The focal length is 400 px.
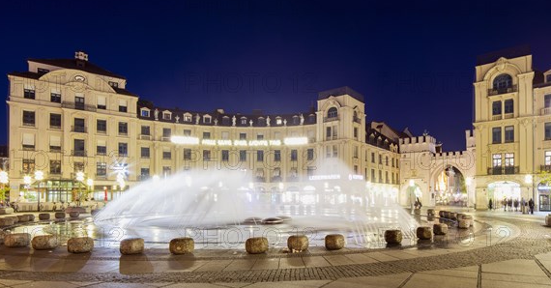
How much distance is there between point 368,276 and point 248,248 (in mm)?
4842

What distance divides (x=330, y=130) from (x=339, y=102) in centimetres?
528

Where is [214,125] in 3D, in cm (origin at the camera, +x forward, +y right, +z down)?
(7669, -1165, -358)

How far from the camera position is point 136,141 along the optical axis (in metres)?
69.6

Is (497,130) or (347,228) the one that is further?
(497,130)

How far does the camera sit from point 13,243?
15644 millimetres

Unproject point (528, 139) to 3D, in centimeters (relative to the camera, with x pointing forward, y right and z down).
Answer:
(5172, 3263, -56)

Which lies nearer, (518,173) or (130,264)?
(130,264)

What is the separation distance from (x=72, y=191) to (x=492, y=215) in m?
56.2

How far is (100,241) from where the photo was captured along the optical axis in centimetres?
1827

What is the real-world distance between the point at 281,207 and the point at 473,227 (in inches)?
1250

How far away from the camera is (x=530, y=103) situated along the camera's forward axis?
2032 inches

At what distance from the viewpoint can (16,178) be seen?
57909mm

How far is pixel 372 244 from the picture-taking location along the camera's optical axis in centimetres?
1687

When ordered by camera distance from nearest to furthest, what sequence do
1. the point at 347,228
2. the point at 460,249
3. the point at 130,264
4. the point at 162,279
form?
the point at 162,279 → the point at 130,264 → the point at 460,249 → the point at 347,228

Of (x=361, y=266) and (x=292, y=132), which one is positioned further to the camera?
(x=292, y=132)

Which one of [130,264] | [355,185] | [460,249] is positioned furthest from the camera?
[355,185]

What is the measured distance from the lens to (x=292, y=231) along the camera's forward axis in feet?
71.4

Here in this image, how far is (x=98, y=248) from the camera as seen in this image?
51.6 feet

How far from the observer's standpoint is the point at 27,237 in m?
16.0

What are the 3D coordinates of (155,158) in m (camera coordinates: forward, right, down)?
(71.83, -21.38, 2.49)

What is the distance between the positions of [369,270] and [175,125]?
2604 inches

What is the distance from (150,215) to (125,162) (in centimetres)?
3359
